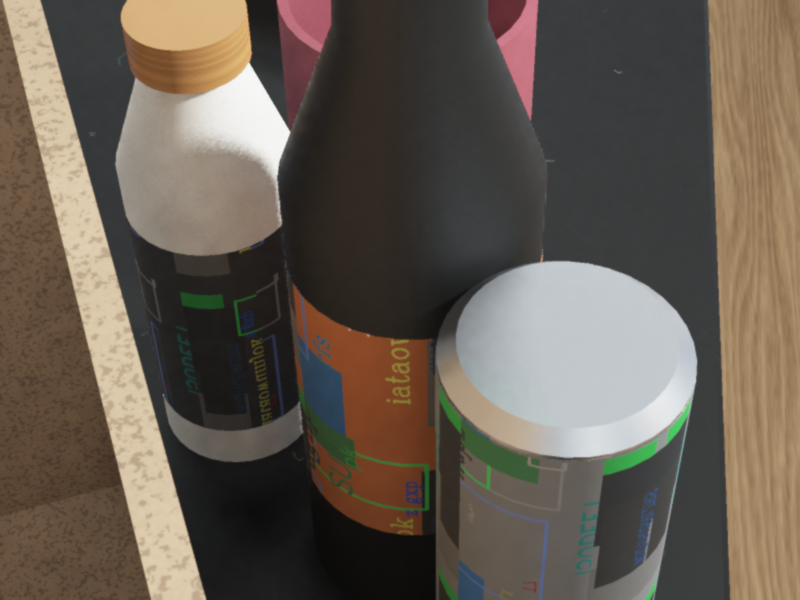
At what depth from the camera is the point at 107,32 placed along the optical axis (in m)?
0.601

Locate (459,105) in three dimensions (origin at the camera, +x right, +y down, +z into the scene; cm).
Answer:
(1.2, -3.9, 30.3)

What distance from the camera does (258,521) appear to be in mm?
440

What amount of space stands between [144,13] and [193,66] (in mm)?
20

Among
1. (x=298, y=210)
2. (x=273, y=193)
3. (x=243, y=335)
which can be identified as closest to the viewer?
(x=298, y=210)

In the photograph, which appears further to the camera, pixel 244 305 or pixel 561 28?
pixel 561 28

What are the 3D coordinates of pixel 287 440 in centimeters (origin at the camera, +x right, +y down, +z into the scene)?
(-3.4, 4.2, 45.7)

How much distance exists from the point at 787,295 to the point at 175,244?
141.1 cm

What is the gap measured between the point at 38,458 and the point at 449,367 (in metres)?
0.168

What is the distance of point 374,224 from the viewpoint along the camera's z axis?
12.33 inches

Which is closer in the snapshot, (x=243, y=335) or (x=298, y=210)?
(x=298, y=210)

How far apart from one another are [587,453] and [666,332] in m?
0.033

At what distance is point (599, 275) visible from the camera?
31.9 cm

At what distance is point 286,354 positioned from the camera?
43.1 centimetres

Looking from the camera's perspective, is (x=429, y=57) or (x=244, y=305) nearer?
(x=429, y=57)

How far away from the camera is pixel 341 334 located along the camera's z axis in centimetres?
33.9

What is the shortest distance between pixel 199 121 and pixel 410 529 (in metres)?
0.115

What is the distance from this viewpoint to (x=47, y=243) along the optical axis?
373mm

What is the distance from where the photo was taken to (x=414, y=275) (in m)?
0.318

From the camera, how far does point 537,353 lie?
305mm

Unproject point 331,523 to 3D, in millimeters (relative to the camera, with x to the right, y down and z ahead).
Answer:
(-18, 59, 403)

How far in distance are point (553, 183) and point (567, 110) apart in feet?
0.133

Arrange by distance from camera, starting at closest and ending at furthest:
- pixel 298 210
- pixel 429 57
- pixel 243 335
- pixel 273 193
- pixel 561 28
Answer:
pixel 429 57 → pixel 298 210 → pixel 273 193 → pixel 243 335 → pixel 561 28
